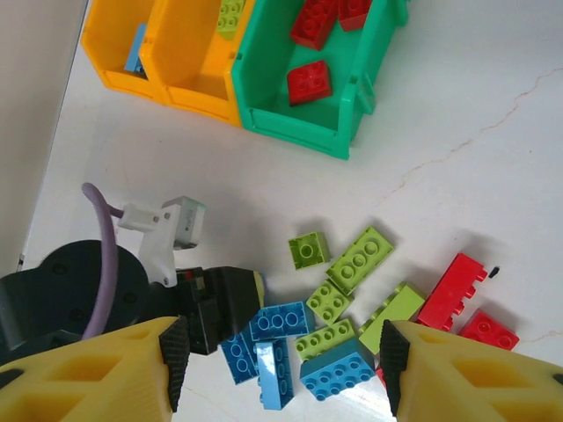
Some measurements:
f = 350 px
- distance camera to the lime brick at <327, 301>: 0.326 m.
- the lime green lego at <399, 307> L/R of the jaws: Right.
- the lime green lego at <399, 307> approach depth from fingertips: 0.152 m.
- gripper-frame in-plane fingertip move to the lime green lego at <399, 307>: Right 0.097 m, down 0.128 m.
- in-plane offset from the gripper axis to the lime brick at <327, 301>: Right 0.042 m, down 0.150 m.
